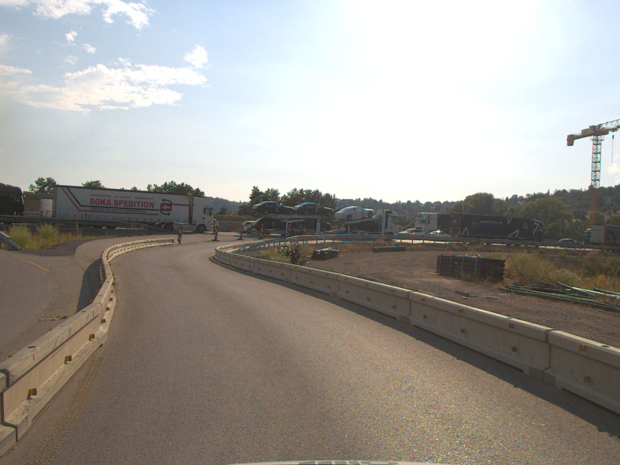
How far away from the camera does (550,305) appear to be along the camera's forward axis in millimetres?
19100

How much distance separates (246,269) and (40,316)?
40.6 ft

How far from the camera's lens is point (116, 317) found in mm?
10610

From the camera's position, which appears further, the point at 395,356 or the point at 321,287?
the point at 321,287

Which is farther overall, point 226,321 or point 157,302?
point 157,302

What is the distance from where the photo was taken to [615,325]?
14338 mm

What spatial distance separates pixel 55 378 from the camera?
5906 mm

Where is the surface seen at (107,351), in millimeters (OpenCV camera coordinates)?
(-2539, 1427, 7890)

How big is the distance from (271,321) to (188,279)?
8510mm

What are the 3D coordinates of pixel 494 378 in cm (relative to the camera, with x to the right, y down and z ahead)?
(191, 145, 649)

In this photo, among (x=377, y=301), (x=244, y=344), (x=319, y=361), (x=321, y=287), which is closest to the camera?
(x=319, y=361)

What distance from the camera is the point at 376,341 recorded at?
337 inches

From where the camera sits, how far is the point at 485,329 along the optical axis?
25.7 feet

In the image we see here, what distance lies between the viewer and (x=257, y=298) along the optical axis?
1377cm

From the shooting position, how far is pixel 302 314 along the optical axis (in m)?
11.0

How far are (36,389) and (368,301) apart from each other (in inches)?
308

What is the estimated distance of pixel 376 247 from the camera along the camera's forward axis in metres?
69.0

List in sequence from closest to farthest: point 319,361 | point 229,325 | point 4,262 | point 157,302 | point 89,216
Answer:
point 319,361 < point 229,325 < point 157,302 < point 4,262 < point 89,216

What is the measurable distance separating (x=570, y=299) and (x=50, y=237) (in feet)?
122

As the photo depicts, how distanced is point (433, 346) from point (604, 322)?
8344 mm

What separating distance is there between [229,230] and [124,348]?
70.2 m

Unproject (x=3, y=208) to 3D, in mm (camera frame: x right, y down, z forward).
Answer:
(-29444, -2200, 60330)
